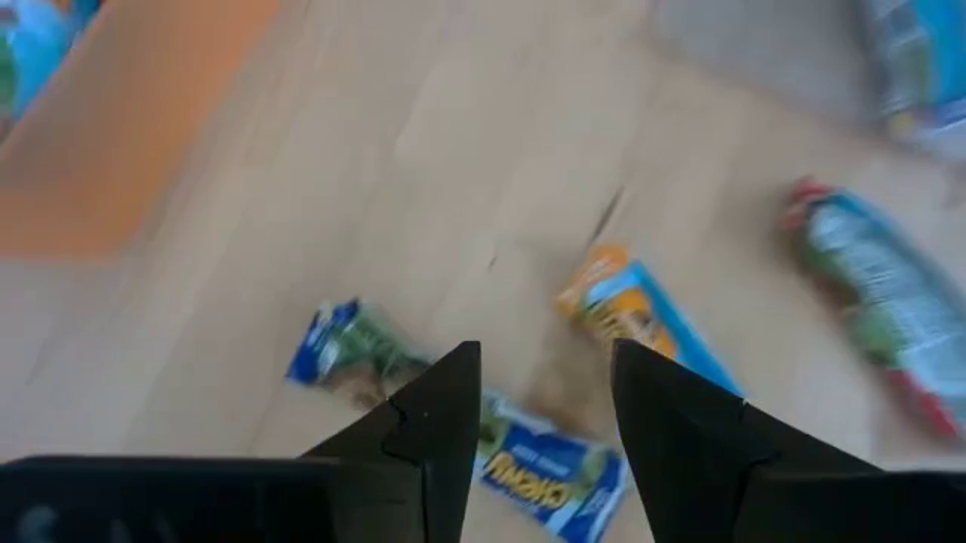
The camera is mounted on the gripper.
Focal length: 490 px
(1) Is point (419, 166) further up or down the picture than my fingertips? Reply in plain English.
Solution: Point (419, 166) is further up in the picture.
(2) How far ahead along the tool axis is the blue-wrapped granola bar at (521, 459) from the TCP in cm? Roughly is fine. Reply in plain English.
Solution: The gripper's remaining advance to be level with the blue-wrapped granola bar at (521, 459) is 5 centimetres.
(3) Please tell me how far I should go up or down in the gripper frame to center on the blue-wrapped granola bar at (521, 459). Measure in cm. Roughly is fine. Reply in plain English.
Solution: Seen from the wrist camera, the blue-wrapped granola bar at (521, 459) sits off the gripper axis vertically, at 7 centimetres down.
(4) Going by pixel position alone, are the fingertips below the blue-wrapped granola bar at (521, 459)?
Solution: No.
